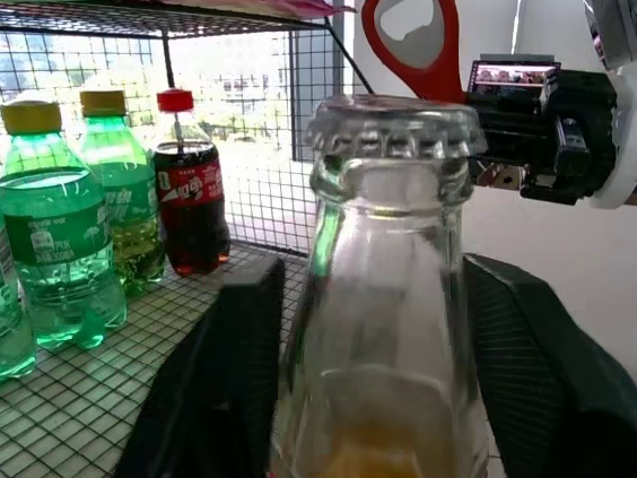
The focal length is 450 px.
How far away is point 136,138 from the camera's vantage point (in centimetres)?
36.0

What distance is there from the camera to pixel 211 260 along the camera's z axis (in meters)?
0.425

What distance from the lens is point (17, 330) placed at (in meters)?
0.274

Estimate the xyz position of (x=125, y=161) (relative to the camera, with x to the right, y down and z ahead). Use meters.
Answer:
(-0.149, -0.060, 0.348)

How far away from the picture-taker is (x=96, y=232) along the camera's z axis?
303 millimetres

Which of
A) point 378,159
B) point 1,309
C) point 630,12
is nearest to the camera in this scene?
point 378,159

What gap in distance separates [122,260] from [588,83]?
341 millimetres

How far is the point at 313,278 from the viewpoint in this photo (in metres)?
0.099

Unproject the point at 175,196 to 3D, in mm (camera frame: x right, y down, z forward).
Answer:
(-124, -37, 391)

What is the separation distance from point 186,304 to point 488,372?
0.317m

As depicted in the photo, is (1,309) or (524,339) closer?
(524,339)

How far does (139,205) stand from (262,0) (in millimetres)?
191

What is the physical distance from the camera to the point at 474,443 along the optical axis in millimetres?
94

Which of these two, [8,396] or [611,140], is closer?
[611,140]

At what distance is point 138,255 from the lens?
376 mm

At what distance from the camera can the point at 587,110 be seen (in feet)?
0.572

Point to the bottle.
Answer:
(382,305)

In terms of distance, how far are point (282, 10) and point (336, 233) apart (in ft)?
0.816
